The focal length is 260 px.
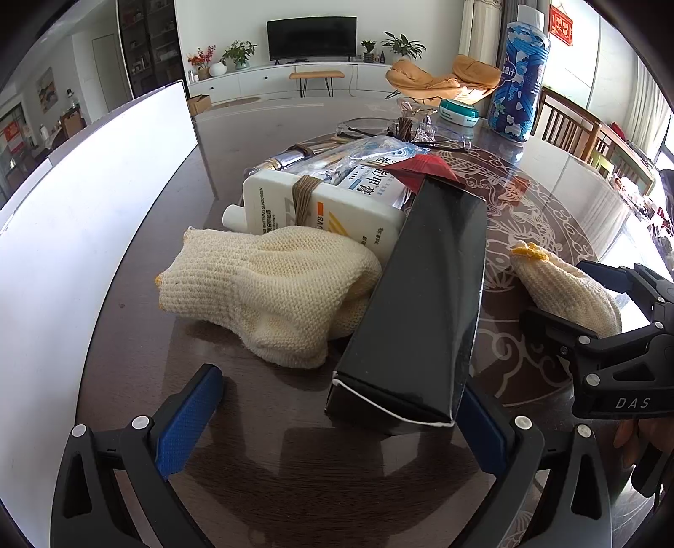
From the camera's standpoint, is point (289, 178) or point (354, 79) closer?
point (289, 178)

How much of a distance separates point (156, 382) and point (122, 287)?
0.284 feet

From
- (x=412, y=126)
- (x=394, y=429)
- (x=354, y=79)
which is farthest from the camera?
(x=354, y=79)

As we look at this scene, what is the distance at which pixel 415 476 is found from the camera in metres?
0.09

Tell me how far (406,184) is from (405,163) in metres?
0.01

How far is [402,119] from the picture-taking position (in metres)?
0.21

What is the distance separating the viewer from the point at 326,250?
0.10m

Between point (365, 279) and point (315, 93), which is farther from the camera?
point (315, 93)

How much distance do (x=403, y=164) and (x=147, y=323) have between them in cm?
17.0

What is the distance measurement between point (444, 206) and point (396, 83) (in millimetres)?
1913

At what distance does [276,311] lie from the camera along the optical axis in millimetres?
97

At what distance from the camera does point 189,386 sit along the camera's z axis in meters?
0.09

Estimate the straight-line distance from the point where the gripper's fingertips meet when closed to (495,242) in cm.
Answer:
14.9

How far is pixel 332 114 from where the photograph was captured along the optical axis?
32.3 centimetres

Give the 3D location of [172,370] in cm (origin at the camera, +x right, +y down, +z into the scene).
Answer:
(-8.2, 4.1, 11.4)

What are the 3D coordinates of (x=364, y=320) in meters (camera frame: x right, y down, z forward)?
(0.009, 0.007, 0.066)

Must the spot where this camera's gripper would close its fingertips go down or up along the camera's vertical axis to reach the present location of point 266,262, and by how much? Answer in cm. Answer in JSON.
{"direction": "up", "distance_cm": 4.7}

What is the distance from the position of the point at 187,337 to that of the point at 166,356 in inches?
0.66

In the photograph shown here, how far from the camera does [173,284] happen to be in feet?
0.36

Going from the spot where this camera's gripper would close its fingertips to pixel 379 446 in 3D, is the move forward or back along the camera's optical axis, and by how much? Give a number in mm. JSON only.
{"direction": "back", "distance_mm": 35}

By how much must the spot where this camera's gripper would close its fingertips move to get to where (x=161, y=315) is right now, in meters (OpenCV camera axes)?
(-0.101, -0.021, 0.002)

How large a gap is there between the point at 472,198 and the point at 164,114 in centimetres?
28.7

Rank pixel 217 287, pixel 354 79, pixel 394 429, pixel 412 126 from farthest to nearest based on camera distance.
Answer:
pixel 354 79 → pixel 412 126 → pixel 217 287 → pixel 394 429

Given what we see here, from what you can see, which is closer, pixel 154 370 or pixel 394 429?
pixel 394 429

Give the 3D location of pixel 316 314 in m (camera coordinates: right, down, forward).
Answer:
(-0.005, 0.008, 0.092)

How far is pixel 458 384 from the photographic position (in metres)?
0.06

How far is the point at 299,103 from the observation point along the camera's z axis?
0.37 meters
